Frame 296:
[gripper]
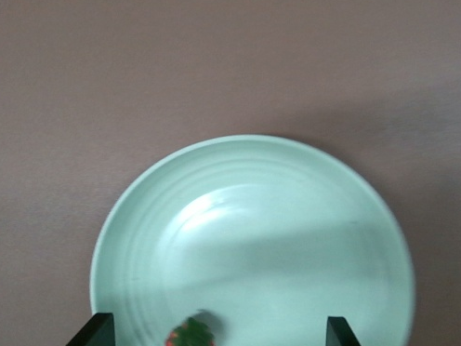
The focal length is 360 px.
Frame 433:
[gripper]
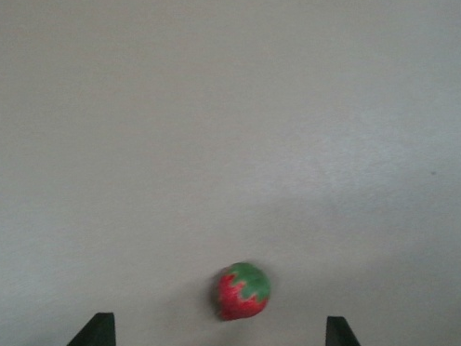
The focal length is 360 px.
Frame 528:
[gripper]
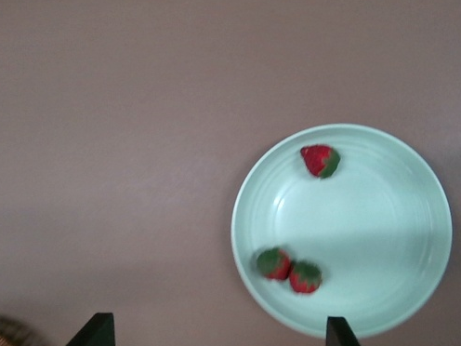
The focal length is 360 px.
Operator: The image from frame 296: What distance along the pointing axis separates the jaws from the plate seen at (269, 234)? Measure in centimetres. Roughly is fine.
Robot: Around 8 cm.
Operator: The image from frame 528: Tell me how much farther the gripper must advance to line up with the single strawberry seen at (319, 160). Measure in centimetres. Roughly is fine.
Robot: Around 17 cm.
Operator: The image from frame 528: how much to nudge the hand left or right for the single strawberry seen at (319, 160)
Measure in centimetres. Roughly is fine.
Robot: Right by 8 cm.
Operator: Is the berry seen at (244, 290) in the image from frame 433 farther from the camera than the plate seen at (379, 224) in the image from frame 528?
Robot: Nope.
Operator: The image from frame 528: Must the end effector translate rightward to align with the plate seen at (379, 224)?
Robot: Yep.
